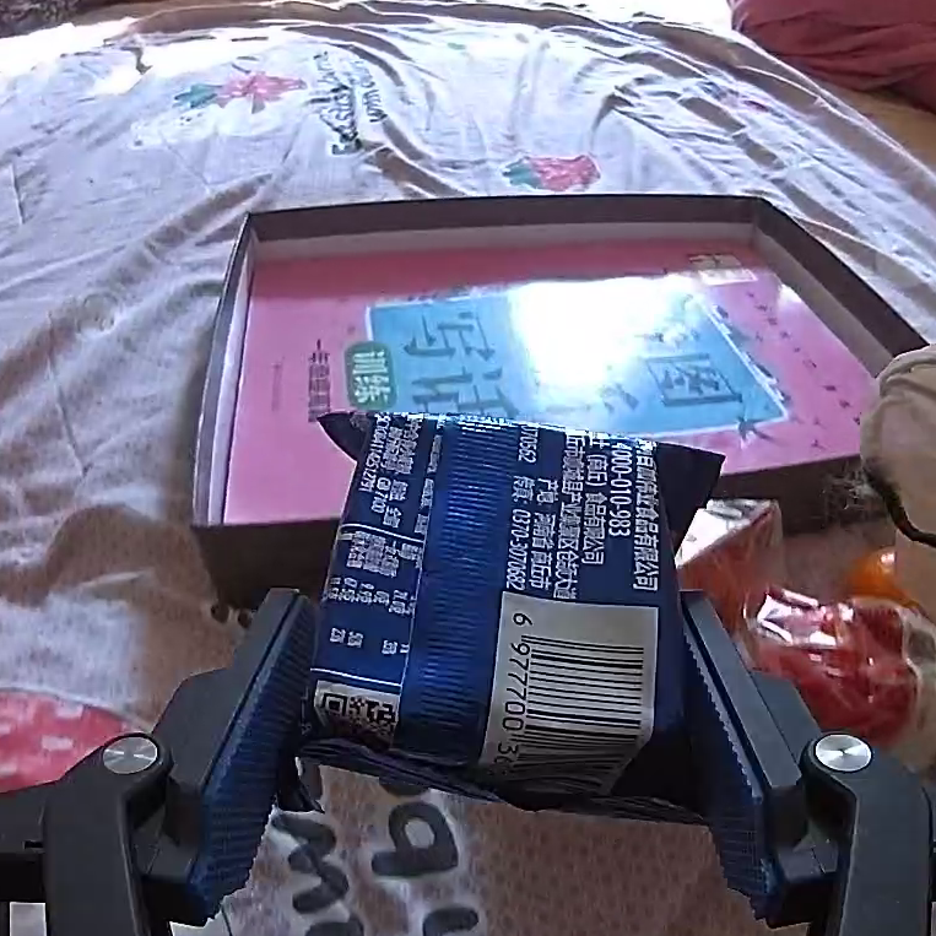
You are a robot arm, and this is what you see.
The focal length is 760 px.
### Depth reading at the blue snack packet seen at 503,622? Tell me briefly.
About 3.8 in.

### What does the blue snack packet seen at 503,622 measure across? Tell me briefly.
Looks like 1.9 in.

